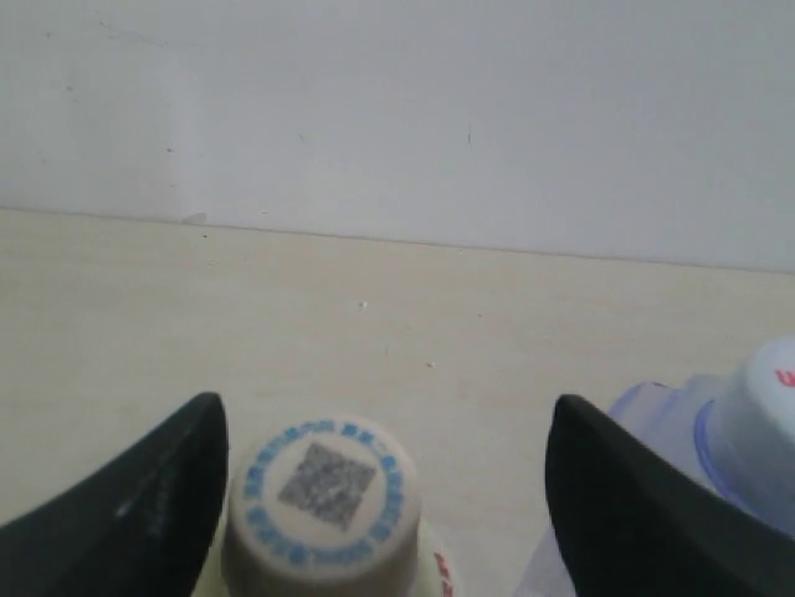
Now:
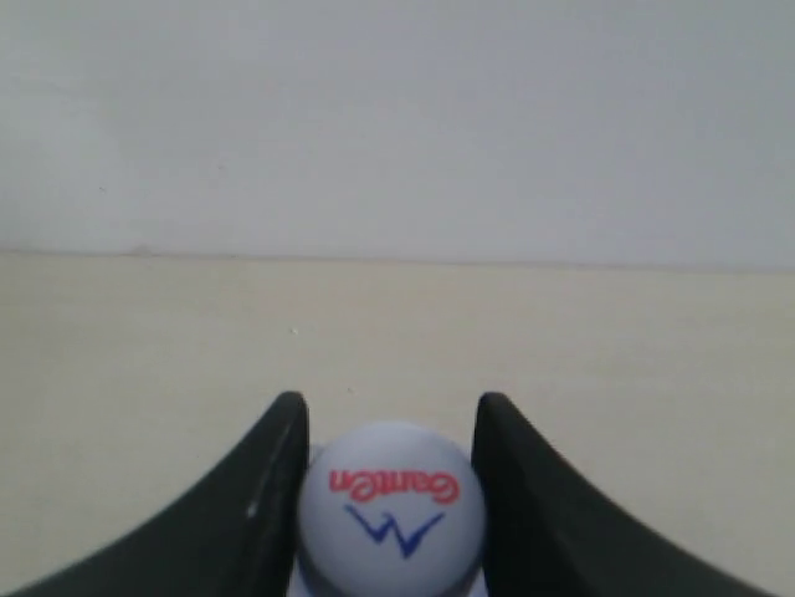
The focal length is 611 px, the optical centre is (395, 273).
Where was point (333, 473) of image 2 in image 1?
moved
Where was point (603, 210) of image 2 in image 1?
[684, 200]
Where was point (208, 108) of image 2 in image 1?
[291, 60]
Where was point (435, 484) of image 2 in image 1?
moved
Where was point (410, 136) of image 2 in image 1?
[499, 105]
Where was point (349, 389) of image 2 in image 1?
[426, 368]
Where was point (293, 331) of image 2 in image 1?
[359, 306]
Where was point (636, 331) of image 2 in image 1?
[718, 327]
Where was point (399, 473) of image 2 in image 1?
moved
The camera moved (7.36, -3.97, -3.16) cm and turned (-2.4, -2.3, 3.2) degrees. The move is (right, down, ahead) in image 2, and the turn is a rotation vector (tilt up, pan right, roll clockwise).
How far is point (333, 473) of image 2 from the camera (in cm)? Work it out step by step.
Same point in image 1: it moved, so can't triangulate
Depth by eye ~ 10.4 cm
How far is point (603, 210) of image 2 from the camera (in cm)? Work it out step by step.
Same point in image 1: (684, 200)
Lens distortion: small
Without the rotation = (684, 200) rotated by (2.4, 2.3, -3.2) degrees = (711, 155)
Disparity in x = 711 - 603 = 108 px
Pixels from centre = 711 - 395 = 316 px
Depth = (focal length * move right - pixels from centre * move ahead) / disparity = (611 * 7.36 - 316 * (-3.16)) / 108 = (4496.96 - (-998.56)) / 108 = 5495.52 / 108 = 50.9 cm
